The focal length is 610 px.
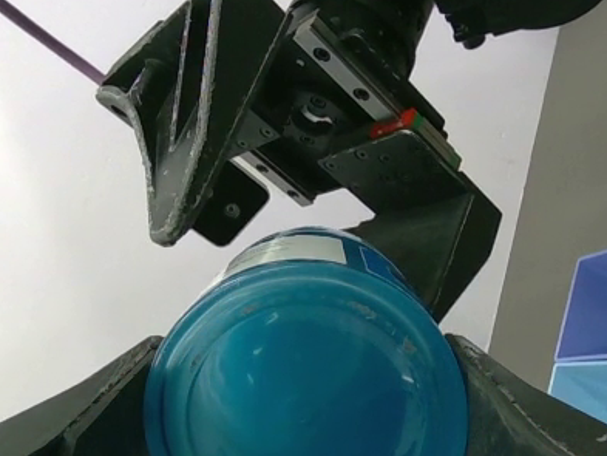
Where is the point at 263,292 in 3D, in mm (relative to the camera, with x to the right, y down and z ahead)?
(-8, 12, 114)

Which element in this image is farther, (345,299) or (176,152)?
(176,152)

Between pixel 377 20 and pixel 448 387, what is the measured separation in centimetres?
16.6

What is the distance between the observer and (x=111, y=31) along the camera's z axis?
0.59 m

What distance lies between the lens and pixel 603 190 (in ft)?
1.73

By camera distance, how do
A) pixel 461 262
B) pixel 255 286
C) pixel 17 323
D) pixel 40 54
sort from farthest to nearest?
pixel 40 54 → pixel 17 323 → pixel 461 262 → pixel 255 286

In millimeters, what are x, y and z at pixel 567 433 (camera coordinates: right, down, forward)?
(38, 29, 84)

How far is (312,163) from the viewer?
272mm

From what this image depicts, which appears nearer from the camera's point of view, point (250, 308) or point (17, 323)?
point (250, 308)

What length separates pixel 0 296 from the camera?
500 mm

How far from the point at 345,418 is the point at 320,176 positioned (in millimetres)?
178

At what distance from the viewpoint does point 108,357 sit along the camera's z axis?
0.51 metres

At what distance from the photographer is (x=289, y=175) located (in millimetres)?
282

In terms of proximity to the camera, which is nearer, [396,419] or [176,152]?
[396,419]

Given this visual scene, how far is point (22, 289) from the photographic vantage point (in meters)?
0.51

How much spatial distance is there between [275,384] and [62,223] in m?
0.47

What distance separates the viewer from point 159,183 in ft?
0.56

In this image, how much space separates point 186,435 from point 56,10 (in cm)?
56.9

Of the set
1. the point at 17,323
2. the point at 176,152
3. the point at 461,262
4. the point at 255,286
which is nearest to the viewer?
the point at 255,286

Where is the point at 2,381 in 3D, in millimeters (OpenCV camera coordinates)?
(-247, 125, 482)

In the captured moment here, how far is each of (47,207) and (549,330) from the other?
453 millimetres

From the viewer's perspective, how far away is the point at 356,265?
0.391 feet

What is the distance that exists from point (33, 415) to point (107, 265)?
17.88 inches
